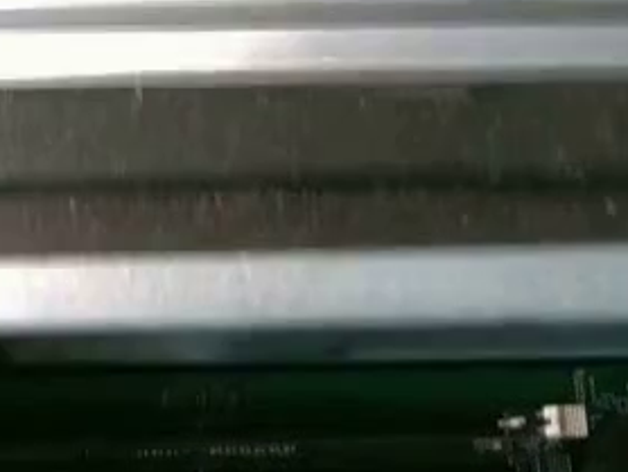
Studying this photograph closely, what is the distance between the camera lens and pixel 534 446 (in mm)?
205

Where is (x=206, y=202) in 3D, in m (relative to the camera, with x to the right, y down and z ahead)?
(-0.008, -0.003, 0.066)

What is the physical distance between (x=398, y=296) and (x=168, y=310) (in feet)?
0.06

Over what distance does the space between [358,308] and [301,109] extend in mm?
15

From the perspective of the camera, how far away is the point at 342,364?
0.21 metres

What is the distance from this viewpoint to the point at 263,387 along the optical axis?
0.692 feet

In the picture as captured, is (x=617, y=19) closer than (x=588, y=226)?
No

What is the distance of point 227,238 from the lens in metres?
0.07

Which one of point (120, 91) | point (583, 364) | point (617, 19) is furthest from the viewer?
point (617, 19)

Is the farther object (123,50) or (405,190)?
(123,50)

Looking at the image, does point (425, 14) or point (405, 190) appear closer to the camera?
point (405, 190)

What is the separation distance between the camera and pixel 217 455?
0.20 metres

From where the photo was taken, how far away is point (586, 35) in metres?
0.27

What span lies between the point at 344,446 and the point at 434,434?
2.1 cm

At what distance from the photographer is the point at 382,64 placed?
25.9 cm

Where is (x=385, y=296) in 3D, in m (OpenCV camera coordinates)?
(0.005, 0.004, 0.067)

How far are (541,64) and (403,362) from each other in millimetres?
102

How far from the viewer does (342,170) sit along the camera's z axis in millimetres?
67

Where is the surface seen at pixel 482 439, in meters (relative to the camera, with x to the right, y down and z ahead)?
(0.038, 0.047, 0.214)

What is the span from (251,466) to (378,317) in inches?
5.81

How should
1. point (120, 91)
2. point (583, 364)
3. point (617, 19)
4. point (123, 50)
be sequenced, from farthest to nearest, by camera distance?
point (617, 19) → point (123, 50) → point (583, 364) → point (120, 91)

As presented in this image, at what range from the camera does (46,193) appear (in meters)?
0.06
